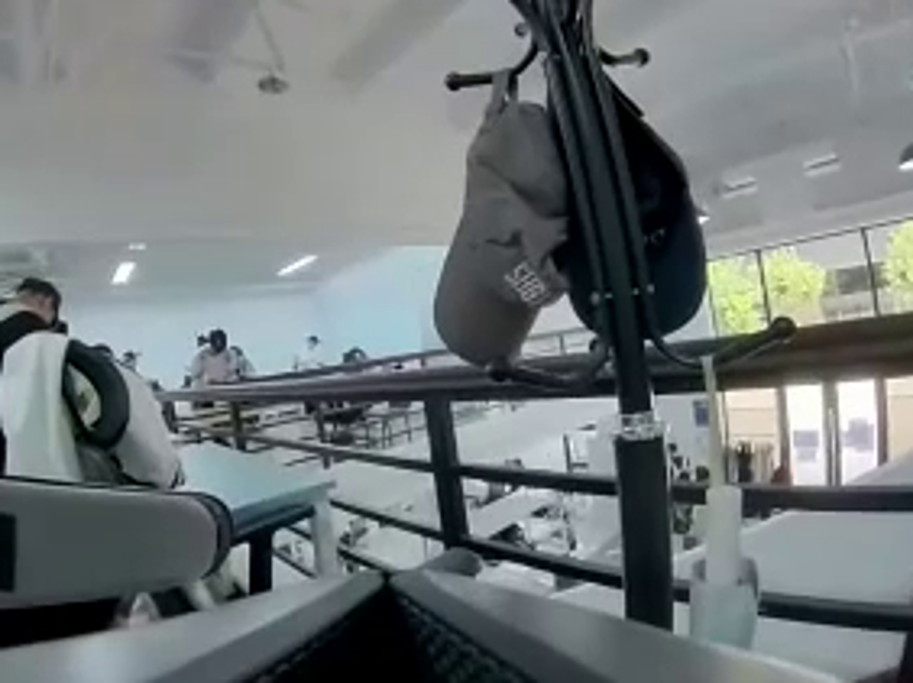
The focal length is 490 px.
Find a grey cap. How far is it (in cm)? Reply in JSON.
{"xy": [500, 276], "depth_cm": 45.7}
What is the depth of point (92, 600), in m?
0.111
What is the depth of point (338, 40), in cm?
363.4
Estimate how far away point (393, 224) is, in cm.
499.5
